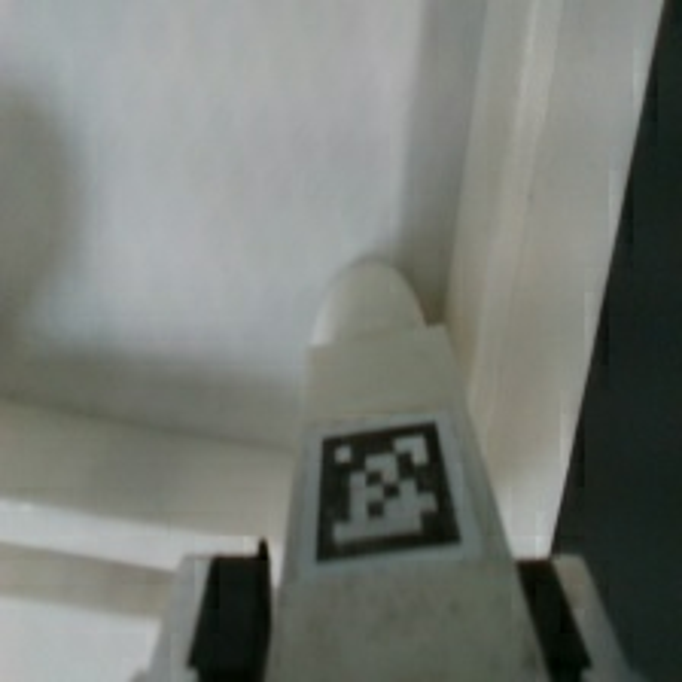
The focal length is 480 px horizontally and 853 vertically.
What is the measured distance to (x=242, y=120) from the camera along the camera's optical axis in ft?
0.39

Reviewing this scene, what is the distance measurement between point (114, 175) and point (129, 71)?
0.01 meters

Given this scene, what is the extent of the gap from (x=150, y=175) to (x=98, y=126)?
1.3cm

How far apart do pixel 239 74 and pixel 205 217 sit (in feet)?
0.07

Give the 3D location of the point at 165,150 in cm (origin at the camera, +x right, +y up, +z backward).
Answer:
(-4.5, 2.6, -12.0)

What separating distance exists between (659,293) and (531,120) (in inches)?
2.60

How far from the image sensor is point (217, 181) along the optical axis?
122 millimetres

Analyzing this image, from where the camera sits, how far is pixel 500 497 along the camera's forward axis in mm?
116

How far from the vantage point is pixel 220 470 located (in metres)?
0.13

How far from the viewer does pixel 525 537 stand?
11.9cm

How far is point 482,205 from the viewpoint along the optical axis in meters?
0.11

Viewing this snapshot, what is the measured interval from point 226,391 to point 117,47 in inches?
2.16

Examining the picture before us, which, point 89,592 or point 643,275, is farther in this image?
point 643,275

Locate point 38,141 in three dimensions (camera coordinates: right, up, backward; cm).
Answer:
(-7.5, 2.7, -11.8)

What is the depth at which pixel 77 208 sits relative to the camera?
121 millimetres

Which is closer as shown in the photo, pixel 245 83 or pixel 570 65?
pixel 570 65

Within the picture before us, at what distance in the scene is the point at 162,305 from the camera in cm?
12.8

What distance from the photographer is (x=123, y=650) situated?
11.5cm

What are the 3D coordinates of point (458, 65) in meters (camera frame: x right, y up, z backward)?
(0.028, 0.038, -0.119)

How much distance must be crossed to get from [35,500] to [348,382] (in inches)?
3.06
